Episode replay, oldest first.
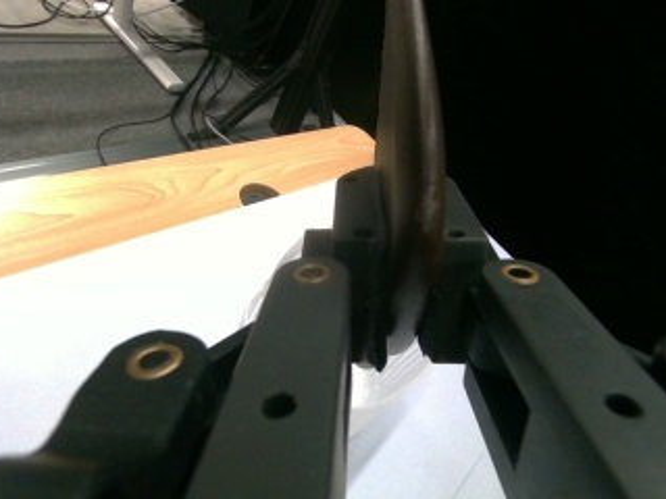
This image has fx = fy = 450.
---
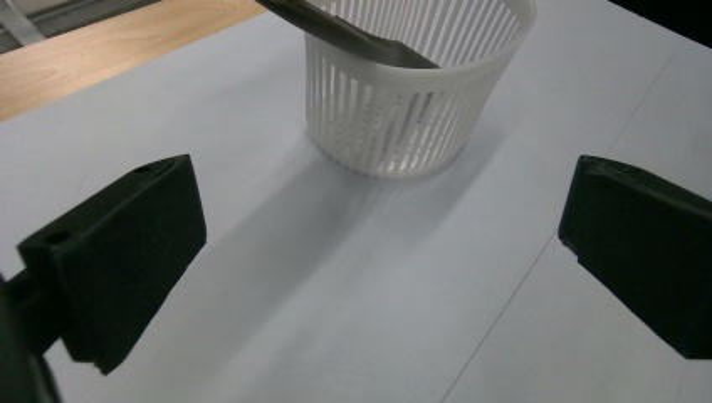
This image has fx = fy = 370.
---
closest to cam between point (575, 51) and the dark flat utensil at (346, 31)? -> dark flat utensil at (346, 31)
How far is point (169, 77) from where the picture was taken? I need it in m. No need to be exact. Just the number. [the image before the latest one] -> 1.6
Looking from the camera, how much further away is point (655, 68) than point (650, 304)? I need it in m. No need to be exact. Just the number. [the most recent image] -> 0.3
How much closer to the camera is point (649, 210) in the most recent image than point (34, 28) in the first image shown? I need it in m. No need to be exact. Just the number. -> 1.4
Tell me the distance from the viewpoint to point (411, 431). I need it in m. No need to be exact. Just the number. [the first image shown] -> 0.3
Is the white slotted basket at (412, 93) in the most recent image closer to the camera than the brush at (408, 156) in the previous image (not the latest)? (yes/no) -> no
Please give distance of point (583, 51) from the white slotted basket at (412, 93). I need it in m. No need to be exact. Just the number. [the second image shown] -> 0.3
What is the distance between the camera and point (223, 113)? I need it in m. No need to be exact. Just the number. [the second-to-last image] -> 1.7
